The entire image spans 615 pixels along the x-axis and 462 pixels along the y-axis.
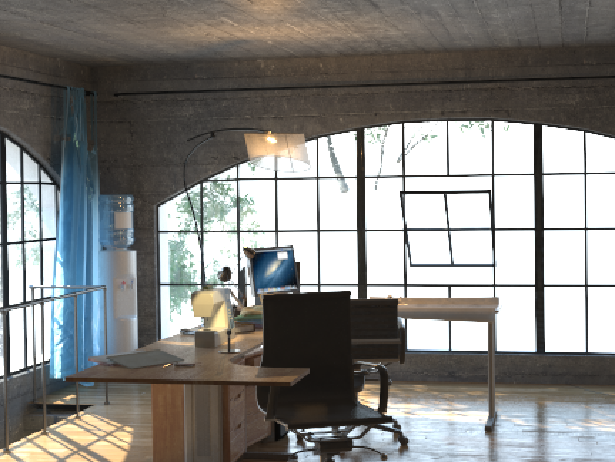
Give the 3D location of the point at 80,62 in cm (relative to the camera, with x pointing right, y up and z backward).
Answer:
(-178, 132, -979)

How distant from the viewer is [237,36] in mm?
8326

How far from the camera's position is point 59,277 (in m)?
9.31

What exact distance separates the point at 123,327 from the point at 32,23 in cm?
313

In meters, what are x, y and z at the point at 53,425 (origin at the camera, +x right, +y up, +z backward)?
(-1.64, -1.25, -8.06)

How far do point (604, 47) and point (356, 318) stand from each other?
337 centimetres

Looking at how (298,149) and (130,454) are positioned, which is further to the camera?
(298,149)

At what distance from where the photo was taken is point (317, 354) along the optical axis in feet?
19.6

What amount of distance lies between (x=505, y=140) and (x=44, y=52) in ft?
48.2

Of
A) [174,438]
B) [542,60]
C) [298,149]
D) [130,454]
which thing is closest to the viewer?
[174,438]

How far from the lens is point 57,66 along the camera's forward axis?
9.53 meters

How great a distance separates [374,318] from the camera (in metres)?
7.33

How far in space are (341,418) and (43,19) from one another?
3159mm

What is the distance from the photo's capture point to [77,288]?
8.84 metres

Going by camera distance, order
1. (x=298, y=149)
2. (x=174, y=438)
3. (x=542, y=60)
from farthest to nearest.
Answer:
(x=542, y=60)
(x=298, y=149)
(x=174, y=438)

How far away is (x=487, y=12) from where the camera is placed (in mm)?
7387

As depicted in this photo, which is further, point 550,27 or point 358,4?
point 550,27

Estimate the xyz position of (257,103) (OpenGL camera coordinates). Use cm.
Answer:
(-40, 101, -992)

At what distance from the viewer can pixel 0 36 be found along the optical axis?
8.07 m

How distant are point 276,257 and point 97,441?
5.41 ft

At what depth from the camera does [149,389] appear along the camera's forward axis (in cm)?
944

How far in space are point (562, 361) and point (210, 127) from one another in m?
3.27

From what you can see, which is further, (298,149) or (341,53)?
(341,53)
